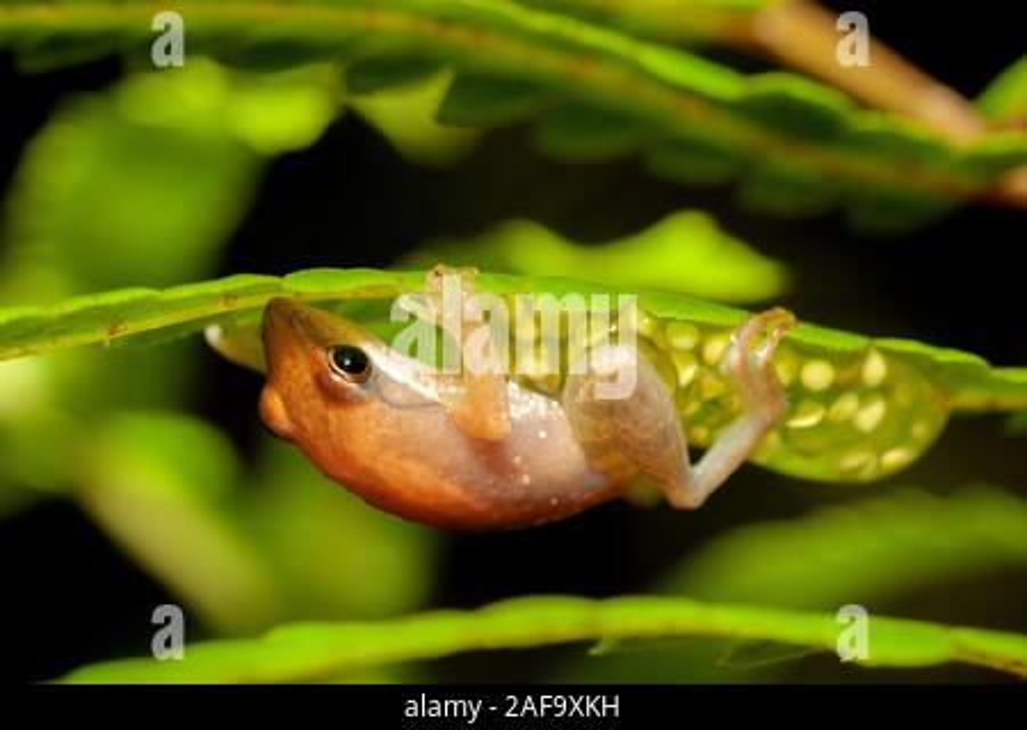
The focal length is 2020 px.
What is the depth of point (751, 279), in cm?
11.0
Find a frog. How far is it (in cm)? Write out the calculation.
Pixel: (500, 418)
Edges: (263, 404), (779, 423)
Span in pixels = sqrt((779 - 263)^2 + (423 - 404)^2) = 516 px
True span: about 2.3 cm
Distance = focal length * true span / span in pixels = 2020 * 2.3 / 516 = 9.0 cm
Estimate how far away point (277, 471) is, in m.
0.117
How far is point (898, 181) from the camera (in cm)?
8.9
